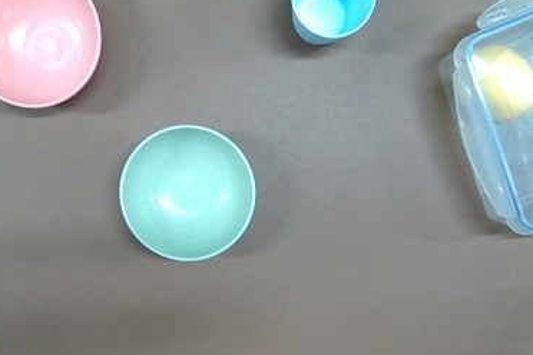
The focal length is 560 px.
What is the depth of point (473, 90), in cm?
54.1
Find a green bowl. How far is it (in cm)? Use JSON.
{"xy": [189, 193], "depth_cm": 59.9}
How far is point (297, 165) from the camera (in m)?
0.601
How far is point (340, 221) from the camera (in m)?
0.610
